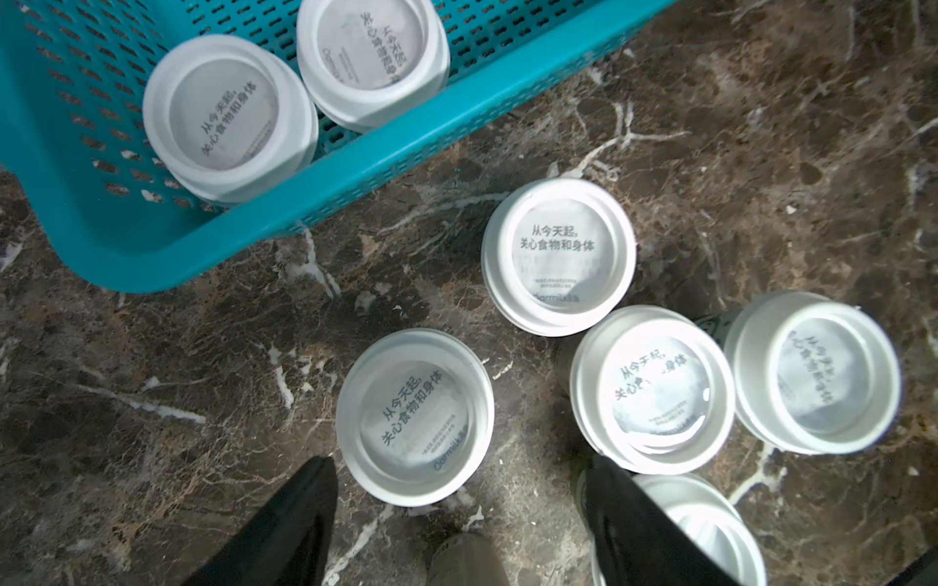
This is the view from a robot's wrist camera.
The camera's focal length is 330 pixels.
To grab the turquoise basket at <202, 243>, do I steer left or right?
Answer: left
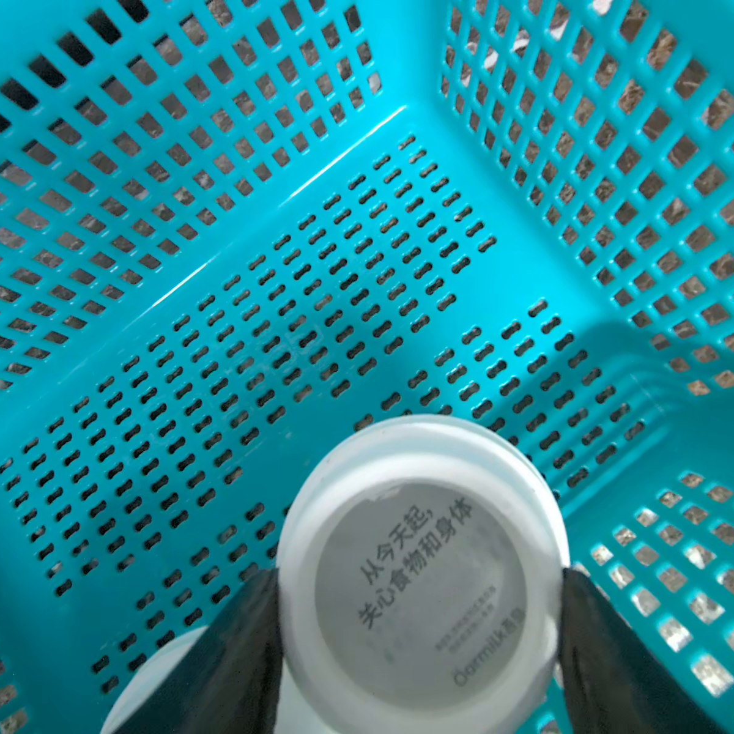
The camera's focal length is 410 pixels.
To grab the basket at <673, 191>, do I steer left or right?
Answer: right
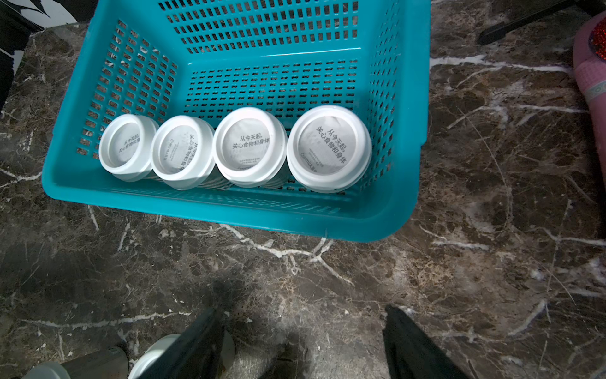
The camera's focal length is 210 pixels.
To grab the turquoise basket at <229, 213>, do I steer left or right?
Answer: left
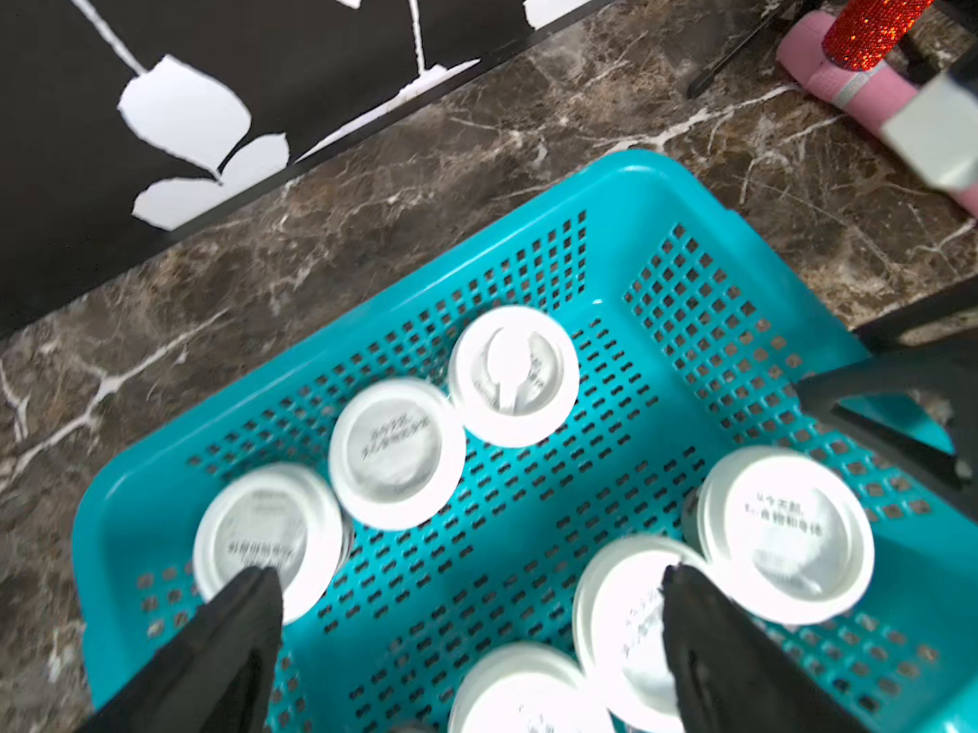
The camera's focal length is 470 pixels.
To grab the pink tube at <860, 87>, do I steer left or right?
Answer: right
